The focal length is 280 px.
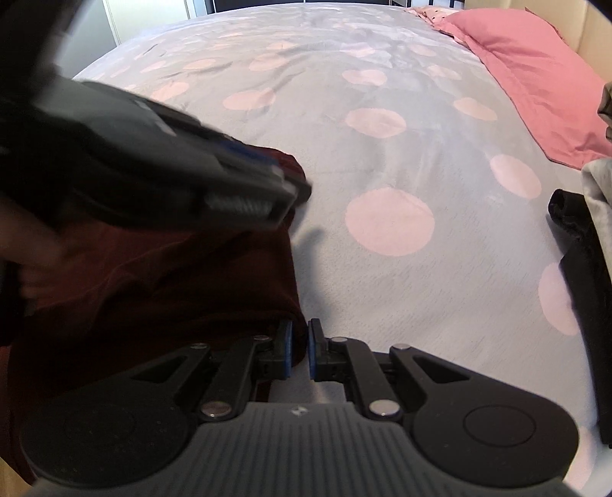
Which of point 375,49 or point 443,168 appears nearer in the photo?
point 443,168

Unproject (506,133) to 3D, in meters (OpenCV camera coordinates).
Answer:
(0.279, -0.169, 0.295)

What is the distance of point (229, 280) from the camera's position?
15.1cm

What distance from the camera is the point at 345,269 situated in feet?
0.643

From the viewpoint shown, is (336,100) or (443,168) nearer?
(443,168)

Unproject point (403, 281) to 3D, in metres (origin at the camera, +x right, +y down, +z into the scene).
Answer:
(0.068, 0.018, 0.189)

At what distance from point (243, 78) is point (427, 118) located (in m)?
0.287

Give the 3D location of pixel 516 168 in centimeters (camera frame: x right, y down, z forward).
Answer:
(24.8, -10.3, 25.5)

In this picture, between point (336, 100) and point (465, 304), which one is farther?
point (336, 100)

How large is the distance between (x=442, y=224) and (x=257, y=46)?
0.567 metres

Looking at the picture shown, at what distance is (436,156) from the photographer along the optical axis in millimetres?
262

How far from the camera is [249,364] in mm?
76

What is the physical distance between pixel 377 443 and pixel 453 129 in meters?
0.356

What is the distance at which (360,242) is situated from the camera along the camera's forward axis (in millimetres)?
207

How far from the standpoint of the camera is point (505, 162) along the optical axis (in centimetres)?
26.0

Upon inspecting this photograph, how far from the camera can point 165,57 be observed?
55.0 cm

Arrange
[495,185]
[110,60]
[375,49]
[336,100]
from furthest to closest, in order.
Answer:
[110,60]
[375,49]
[336,100]
[495,185]

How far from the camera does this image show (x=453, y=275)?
188 mm

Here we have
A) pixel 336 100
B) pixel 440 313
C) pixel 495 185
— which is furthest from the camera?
pixel 336 100

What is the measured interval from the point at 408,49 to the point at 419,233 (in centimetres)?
52.9

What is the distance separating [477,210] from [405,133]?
12.1 cm

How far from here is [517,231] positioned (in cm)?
20.7

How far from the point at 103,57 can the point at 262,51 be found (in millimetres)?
1129
